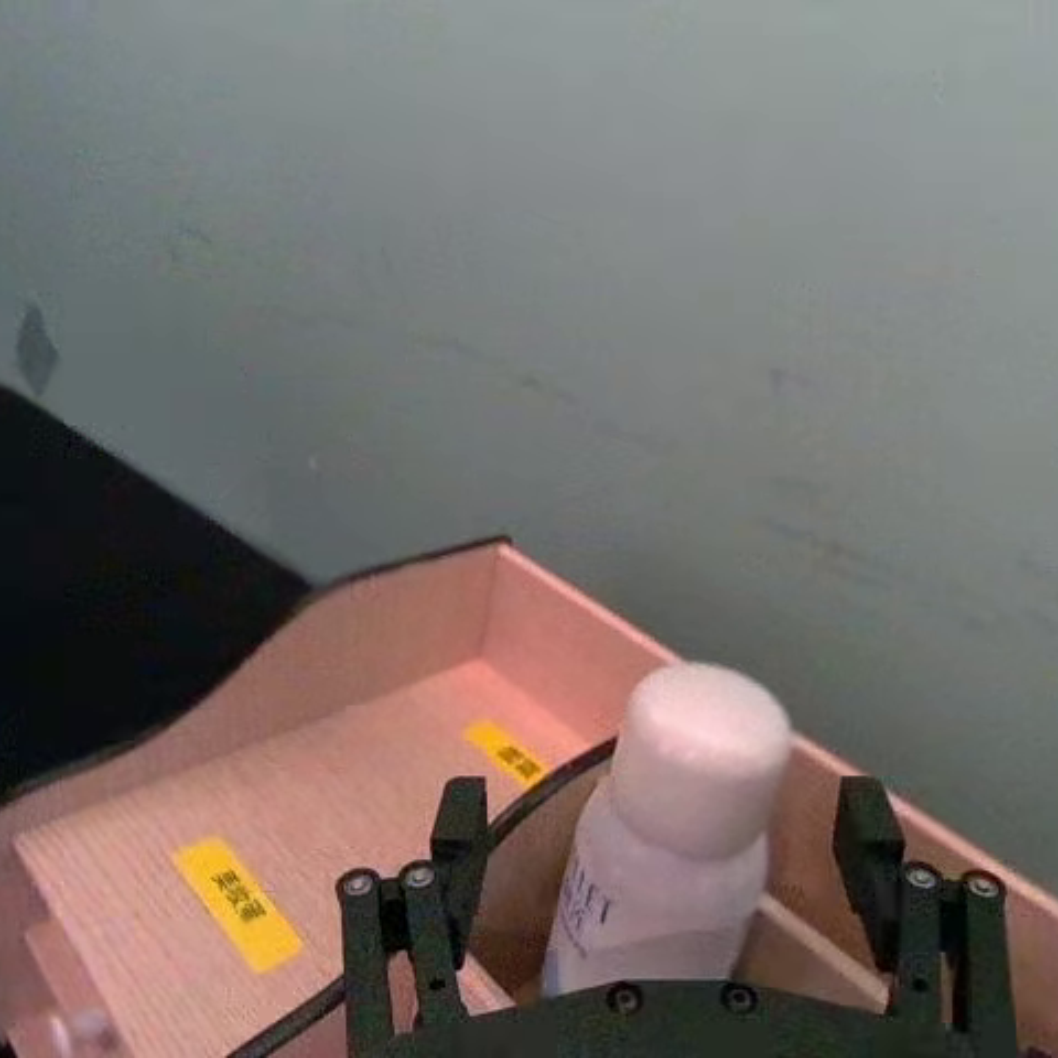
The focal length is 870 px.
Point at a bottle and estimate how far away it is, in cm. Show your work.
Position in the image: (664, 876)
Opposite edges: (580, 818), (765, 863)
Apparent size = sqrt((765 - 580)^2 + (863 - 818)^2) = 190 px
Actual size ≈ 4.1 cm
Distance from the camera = focal length * actual size / apparent size = 870 * 4.1 / 190 = 18.8 cm
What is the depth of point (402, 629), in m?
0.325
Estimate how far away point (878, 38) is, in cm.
28.8
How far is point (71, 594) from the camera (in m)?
0.488
